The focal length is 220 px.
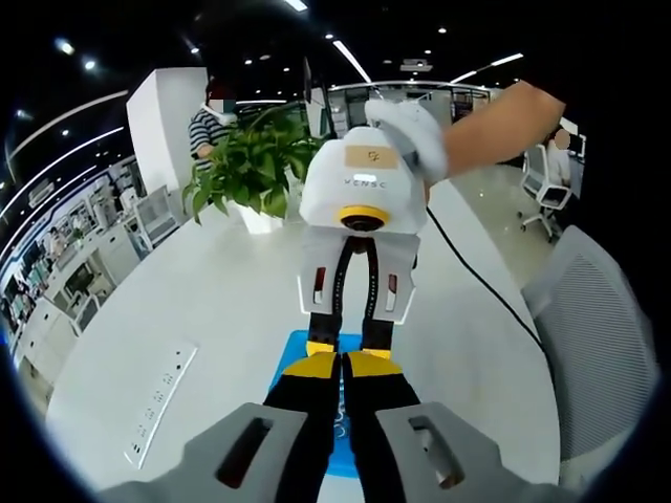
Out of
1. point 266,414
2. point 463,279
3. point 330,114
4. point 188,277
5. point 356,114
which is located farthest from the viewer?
point 356,114

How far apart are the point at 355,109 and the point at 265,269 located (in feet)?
19.78

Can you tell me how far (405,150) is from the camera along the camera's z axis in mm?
103

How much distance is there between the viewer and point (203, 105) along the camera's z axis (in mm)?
952

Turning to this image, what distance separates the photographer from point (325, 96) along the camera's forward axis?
60.76 inches

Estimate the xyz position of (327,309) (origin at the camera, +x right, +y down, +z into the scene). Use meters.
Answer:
(-0.009, 0.041, 0.156)

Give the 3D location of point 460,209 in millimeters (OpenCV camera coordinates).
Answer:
(370, -133, 599)

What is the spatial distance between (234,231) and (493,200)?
2.89m

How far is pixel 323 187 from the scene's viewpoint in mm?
101

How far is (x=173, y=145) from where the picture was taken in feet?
6.50

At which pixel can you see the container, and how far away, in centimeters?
(297, 344), 26.6 centimeters

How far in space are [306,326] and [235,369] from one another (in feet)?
0.45

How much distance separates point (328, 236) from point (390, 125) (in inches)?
3.46

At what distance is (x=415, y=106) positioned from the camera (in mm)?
98

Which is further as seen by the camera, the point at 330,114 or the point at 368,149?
the point at 330,114

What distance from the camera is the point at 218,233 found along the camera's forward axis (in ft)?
2.28

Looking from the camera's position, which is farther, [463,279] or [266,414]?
[463,279]

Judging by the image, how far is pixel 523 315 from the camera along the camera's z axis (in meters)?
0.27
